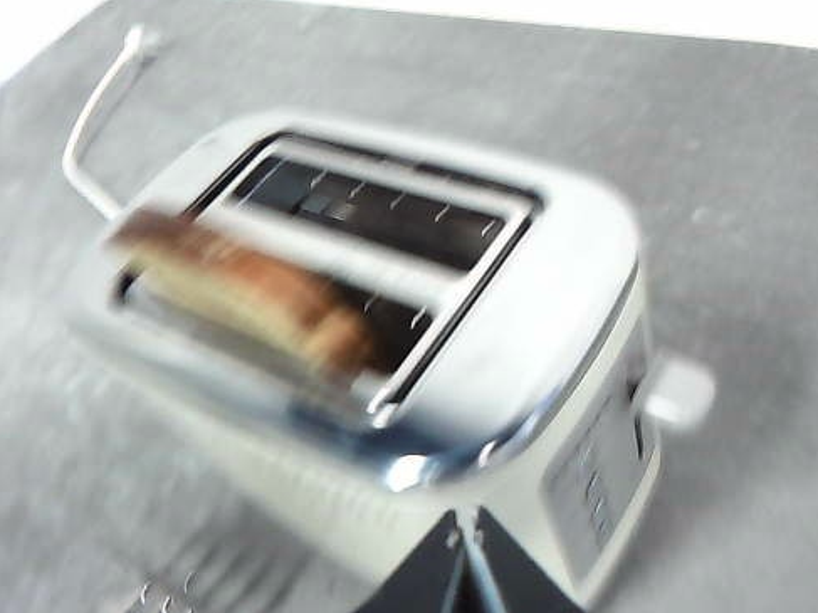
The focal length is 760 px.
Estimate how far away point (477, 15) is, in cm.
73.9
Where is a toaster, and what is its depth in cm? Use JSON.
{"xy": [420, 343], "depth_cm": 26.9}
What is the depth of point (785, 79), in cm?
57.7
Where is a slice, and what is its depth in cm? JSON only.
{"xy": [254, 301], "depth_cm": 26.9}
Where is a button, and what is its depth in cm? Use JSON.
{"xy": [674, 390], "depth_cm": 29.0}
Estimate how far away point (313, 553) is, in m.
0.44
